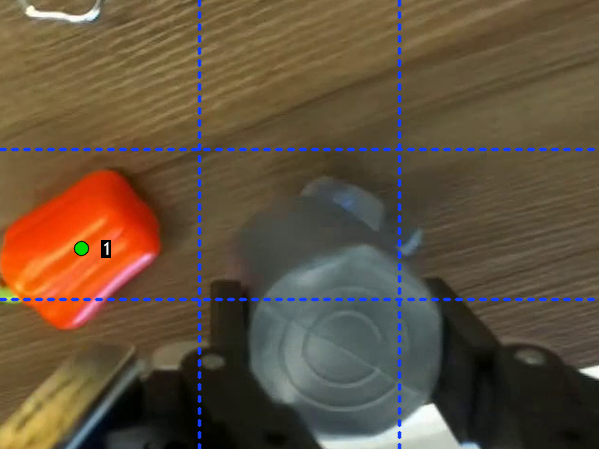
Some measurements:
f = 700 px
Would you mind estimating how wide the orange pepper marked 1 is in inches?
2.4
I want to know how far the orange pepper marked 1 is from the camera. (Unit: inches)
10.0
